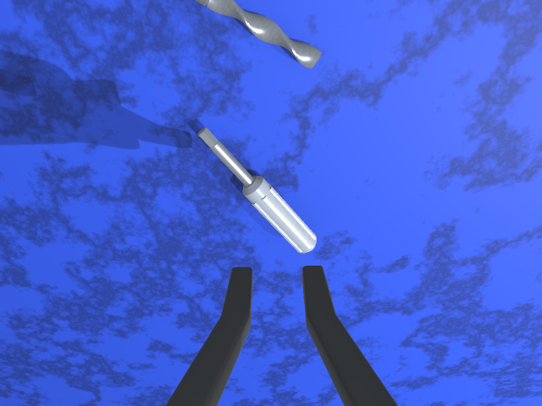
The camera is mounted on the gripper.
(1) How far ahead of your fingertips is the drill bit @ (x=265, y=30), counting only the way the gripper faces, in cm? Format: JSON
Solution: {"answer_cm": 8.2}
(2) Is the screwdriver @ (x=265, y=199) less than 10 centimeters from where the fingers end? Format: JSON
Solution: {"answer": true}
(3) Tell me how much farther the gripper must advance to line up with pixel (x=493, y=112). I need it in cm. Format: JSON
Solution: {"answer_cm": 9.0}
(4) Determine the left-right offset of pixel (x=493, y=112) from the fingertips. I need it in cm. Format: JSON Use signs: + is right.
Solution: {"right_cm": 11.8}
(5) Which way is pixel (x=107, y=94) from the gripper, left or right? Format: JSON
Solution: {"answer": "left"}
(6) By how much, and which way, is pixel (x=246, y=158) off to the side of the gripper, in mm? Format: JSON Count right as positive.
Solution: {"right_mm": -17}
